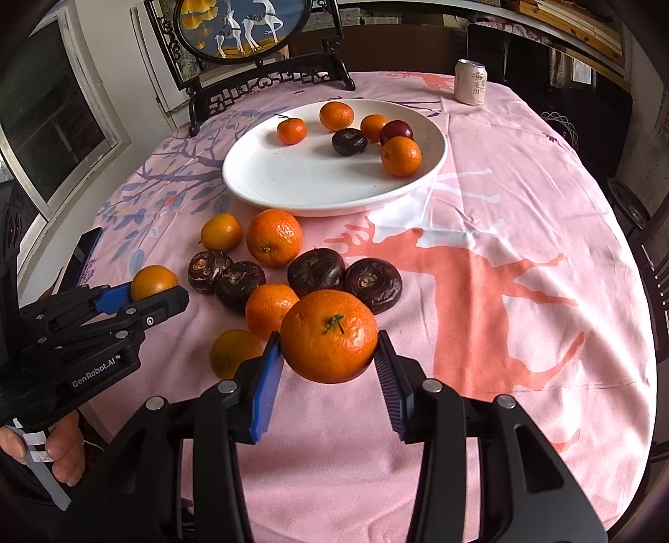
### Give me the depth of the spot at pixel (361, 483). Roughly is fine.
I'd estimate 11 cm.

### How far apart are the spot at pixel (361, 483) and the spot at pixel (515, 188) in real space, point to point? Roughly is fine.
Looks like 30 cm.

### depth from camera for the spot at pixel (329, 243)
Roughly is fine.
It's roughly 22 cm from the lens.

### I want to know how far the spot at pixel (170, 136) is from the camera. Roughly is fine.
It's 50 cm away.

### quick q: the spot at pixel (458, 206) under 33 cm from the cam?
yes

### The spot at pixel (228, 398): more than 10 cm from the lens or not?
no

